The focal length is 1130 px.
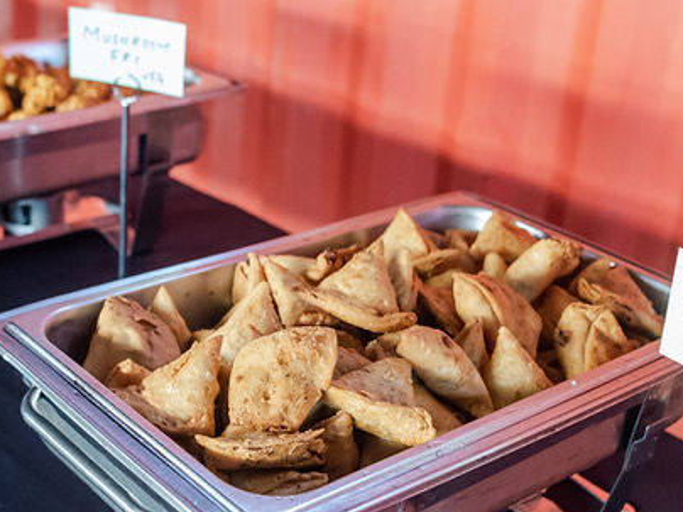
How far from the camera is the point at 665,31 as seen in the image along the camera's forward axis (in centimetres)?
145

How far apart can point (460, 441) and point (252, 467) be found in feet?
0.50

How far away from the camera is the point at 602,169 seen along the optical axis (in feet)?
5.10

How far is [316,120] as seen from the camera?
6.29 ft

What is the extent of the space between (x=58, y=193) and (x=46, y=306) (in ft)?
1.80

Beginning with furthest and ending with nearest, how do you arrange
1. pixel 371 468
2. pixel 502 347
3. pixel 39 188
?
pixel 39 188
pixel 502 347
pixel 371 468

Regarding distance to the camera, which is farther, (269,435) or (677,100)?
(677,100)

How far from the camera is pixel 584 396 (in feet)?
3.00

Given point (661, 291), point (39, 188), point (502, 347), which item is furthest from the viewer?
point (39, 188)

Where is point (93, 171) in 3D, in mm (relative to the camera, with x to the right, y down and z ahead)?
(-332, -113, 1477)

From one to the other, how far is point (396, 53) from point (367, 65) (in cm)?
7

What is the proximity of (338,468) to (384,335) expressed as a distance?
0.16 m

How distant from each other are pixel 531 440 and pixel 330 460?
0.49 feet

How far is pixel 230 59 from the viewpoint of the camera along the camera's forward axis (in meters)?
2.03

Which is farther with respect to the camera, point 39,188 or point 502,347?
point 39,188

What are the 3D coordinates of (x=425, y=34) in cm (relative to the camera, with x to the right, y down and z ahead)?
(12, -33, 171)

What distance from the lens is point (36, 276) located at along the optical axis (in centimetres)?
148

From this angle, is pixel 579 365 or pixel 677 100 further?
pixel 677 100

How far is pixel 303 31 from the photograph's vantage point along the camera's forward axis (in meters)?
1.89

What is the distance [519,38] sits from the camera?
5.24 ft

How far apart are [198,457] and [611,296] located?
0.45m

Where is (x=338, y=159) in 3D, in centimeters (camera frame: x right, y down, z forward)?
(-1, -16, 191)

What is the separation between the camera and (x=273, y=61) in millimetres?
1951
